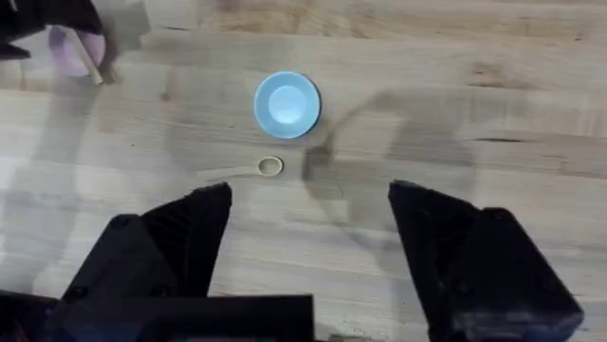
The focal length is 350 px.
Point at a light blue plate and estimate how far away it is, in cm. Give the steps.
Pixel: (287, 98)
Edges: (287, 71), (287, 138)
Span in pixels = 138 - 71 = 67 px
Actual span ≈ 7.7 cm
Depth = focal length × actual span / span in pixels = 350 × 7.7 / 67 = 40.2 cm
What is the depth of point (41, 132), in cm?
46.5
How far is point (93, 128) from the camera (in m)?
0.455
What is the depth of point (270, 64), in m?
0.417
